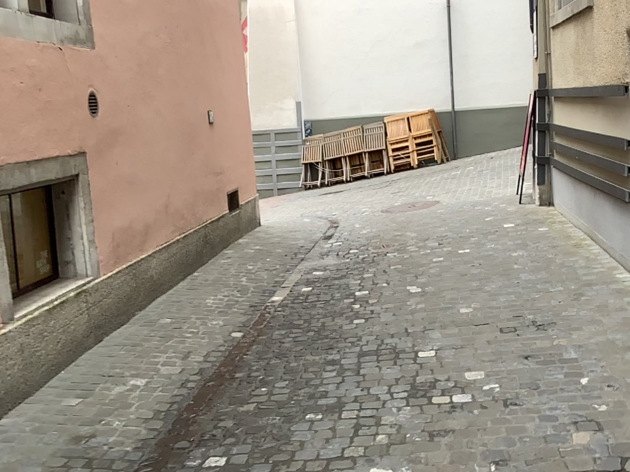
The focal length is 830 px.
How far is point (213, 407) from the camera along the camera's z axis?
4.18 m

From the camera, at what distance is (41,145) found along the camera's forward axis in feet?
15.0

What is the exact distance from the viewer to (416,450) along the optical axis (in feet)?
11.2

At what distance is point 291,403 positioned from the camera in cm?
411

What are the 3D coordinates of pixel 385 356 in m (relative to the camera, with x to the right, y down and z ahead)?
(0.39, 0.67, 4.64)

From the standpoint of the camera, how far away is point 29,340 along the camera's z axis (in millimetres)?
4436

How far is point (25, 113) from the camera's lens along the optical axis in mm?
4442

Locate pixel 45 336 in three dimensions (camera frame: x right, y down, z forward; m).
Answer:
(-1.45, 0.54, 4.61)

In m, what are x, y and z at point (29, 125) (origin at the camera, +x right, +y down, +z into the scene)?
(-1.50, -0.58, 4.47)

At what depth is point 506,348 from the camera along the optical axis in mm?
4491

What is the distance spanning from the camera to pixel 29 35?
15.1 ft

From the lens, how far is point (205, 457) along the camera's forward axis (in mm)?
3594
